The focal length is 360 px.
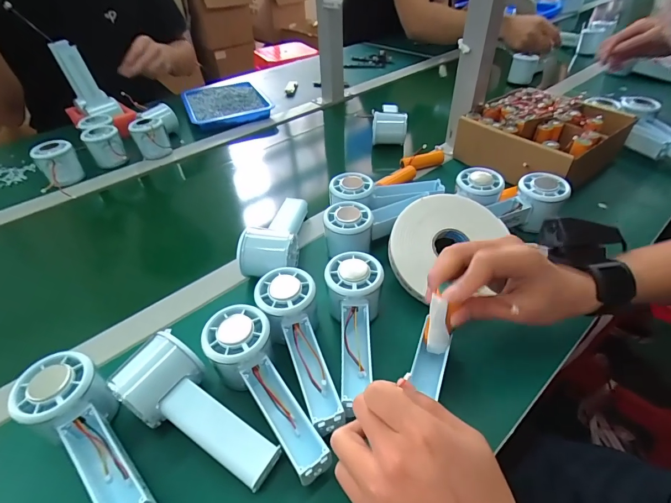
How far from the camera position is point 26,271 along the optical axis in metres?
0.915

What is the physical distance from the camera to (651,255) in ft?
1.073

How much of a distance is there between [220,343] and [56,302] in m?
0.942

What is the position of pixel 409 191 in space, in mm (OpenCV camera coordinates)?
(98, -80, 481)

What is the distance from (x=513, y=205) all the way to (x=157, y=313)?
0.448 meters

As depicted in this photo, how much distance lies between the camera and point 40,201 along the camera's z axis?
1.801 ft

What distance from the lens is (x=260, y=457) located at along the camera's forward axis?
0.885 feet

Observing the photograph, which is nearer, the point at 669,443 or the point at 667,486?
the point at 667,486

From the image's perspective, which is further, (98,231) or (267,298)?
(98,231)

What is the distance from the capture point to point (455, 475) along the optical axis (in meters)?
0.198

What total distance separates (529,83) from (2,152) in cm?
122.8

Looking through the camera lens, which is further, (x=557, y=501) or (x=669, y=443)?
(x=669, y=443)

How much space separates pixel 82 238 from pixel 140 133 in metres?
0.523

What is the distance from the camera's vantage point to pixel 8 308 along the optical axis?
2.970 feet

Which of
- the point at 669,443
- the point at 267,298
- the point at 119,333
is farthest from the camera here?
the point at 669,443

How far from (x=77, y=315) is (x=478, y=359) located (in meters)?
1.092

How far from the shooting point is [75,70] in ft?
2.182

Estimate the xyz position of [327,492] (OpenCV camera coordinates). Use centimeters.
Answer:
(-0.6, 18.0, 26.9)

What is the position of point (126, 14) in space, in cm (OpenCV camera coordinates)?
(-48.3, -54.8, 83.1)

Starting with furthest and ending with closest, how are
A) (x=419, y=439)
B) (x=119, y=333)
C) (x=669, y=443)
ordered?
(x=669, y=443) → (x=119, y=333) → (x=419, y=439)

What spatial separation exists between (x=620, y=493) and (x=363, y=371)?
0.282 meters

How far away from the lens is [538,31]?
37.10 inches

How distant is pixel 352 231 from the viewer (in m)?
0.403
